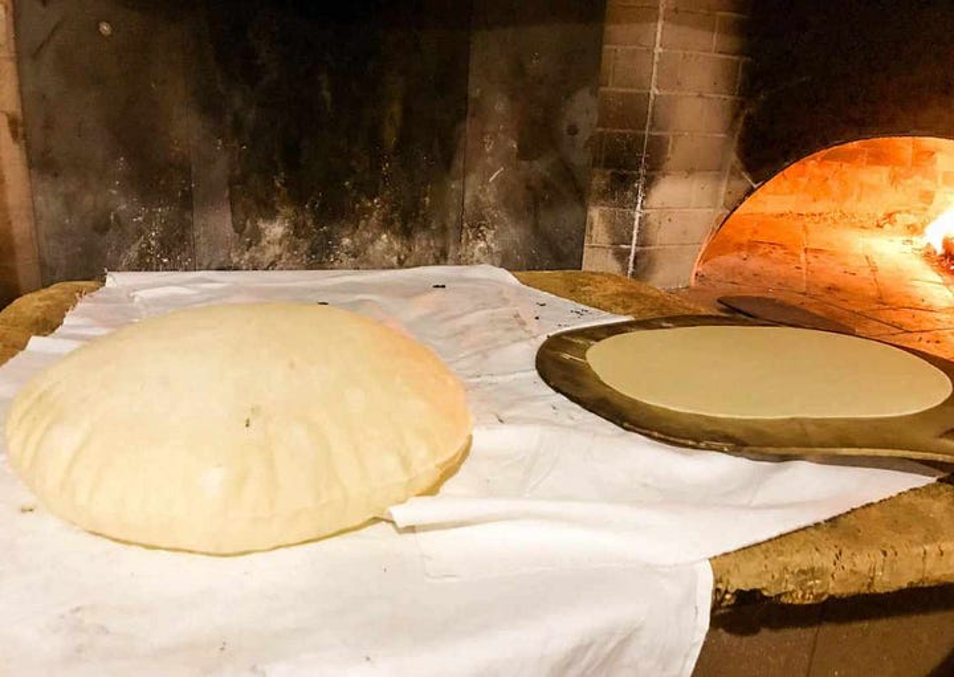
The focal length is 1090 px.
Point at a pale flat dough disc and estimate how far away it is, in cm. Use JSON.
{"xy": [766, 374], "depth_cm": 88.9}
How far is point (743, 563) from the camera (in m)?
0.68
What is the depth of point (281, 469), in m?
0.68
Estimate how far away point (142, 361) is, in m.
0.73
